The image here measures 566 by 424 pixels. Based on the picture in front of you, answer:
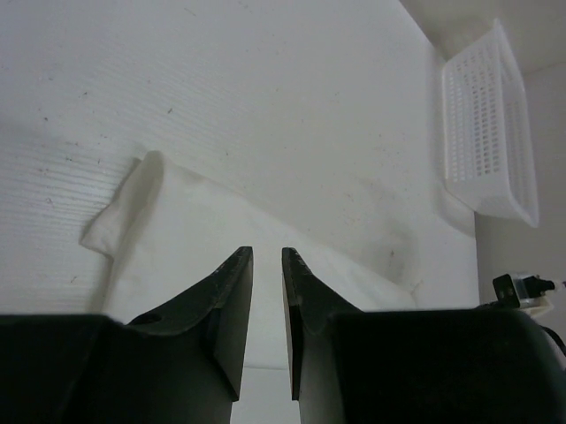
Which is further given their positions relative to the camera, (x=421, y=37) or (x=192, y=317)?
(x=421, y=37)

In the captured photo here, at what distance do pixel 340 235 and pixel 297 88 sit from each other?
0.16 meters

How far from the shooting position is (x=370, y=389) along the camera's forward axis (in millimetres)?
29

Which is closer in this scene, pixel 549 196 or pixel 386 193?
pixel 386 193

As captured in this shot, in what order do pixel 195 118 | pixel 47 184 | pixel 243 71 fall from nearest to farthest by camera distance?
pixel 47 184
pixel 195 118
pixel 243 71

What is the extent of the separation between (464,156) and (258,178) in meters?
0.46

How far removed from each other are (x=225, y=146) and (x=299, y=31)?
0.18 metres

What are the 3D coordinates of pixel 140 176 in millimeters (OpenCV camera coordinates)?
(-89, -27, 225)

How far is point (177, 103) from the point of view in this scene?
0.819ft

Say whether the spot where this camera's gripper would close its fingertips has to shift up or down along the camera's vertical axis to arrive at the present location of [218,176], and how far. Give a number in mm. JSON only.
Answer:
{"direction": "up", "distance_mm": 48}

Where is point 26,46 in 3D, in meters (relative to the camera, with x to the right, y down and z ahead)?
(-0.137, -0.093, 0.187)

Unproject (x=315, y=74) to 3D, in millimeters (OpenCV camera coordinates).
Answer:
(42, -156, 375)

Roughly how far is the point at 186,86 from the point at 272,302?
18.7 centimetres

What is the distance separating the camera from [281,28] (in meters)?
0.34

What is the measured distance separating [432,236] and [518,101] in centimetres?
45.4

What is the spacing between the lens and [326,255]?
1.167ft

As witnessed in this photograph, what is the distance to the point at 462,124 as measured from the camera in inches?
24.15

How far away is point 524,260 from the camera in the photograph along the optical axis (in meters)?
0.70

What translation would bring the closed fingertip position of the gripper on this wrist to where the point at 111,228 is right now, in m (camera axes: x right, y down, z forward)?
(-0.095, -0.010, 0.059)

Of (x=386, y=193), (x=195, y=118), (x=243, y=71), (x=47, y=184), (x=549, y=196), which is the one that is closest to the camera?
(x=47, y=184)

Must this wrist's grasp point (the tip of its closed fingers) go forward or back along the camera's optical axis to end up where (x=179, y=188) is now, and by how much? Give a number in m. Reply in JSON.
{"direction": "forward", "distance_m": 0.094}

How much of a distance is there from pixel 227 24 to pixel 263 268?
21.1 centimetres

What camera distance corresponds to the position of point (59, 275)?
0.612ft

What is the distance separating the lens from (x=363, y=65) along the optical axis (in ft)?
1.49

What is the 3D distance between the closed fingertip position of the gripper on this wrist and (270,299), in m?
0.15

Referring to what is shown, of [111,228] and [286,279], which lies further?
[111,228]

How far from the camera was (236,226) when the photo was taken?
0.28 metres
